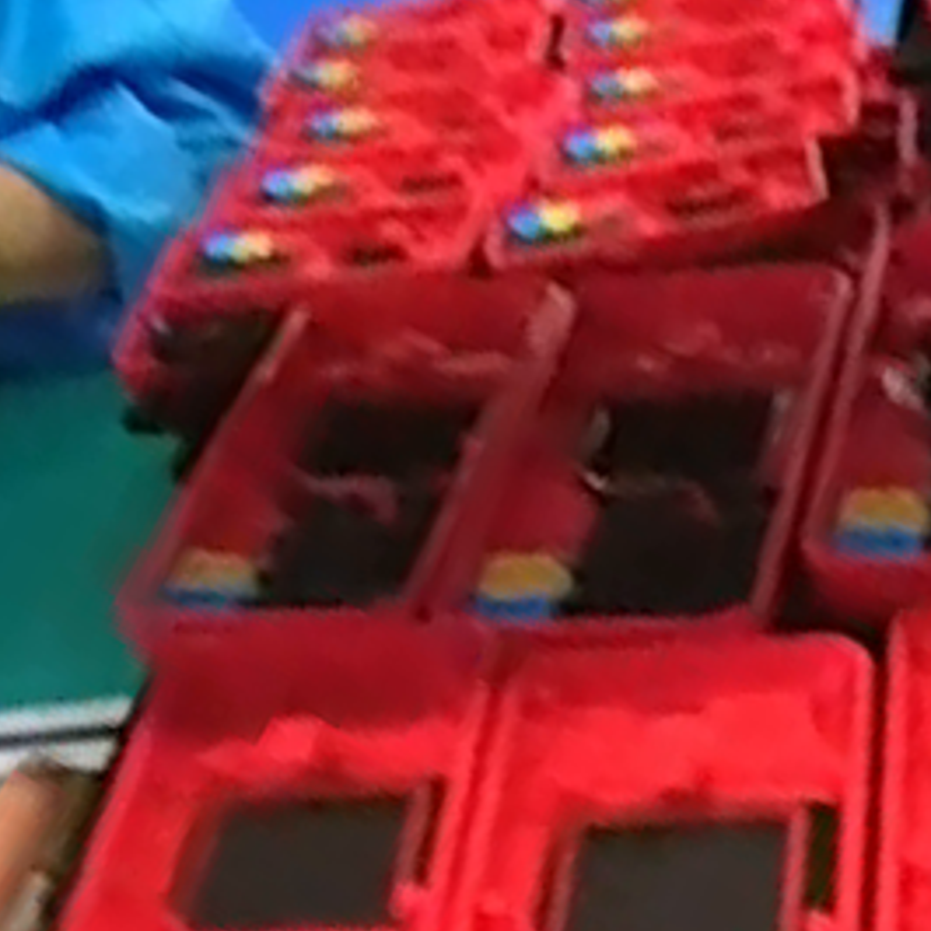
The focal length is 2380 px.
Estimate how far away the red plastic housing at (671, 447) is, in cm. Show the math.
Endpoints: (443, 599), (849, 276)
True size ~ 10.0 cm
Apparent size = sqrt((849 - 443)**2 + (599 - 276)**2) = 519 px
Distance from the camera = focal length * true size / apparent size = 2380 * 10.0 / 519 = 45.9 cm
